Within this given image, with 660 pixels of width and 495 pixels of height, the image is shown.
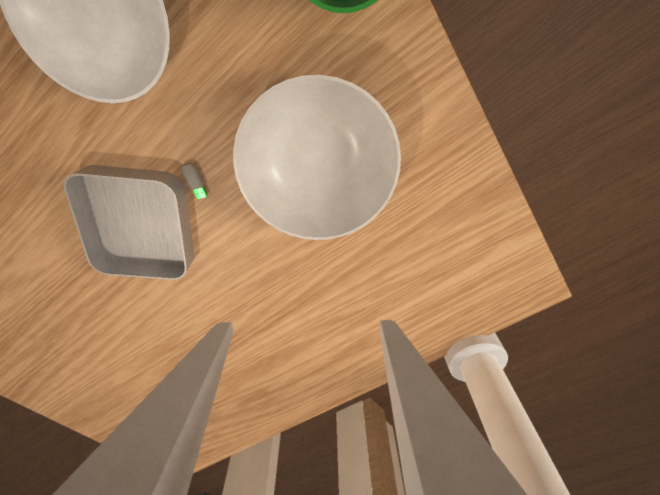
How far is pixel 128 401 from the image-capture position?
23.10 inches

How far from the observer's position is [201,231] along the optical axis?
41.4 cm

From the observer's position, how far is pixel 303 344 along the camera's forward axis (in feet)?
1.71

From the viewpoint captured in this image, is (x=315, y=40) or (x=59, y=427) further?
(x=59, y=427)

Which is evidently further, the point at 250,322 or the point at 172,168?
the point at 250,322

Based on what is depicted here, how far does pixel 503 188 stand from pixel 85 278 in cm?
54.3

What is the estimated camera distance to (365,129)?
339 mm

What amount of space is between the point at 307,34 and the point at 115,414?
68.8 cm

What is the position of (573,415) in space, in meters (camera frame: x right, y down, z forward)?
(1.441, 0.996, 1.987)

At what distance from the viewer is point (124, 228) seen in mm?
407

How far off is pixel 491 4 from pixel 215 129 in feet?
3.26

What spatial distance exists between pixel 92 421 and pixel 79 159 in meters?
0.51

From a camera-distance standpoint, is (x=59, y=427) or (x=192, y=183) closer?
(x=192, y=183)

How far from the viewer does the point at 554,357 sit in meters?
1.72

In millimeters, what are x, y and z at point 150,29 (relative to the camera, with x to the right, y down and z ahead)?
(-160, -194, 299)

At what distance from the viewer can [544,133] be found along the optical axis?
1129 mm

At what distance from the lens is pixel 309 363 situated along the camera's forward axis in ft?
1.78
